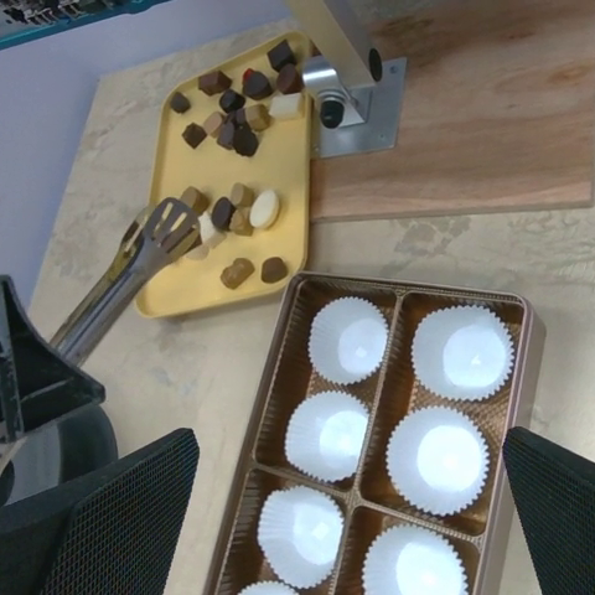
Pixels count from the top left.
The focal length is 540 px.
Is the robot's gripper left of the brown box at x=387, y=391 in this frame? Yes
In the camera's frame, what displacement brings the white paper cup at x=347, y=331 to where the brown box at x=387, y=391 is? Give left/right, up/down and forward/back. Answer in inches. Roughly is fine. Right by 1 inch, down by 2 inches, back by 2 inches
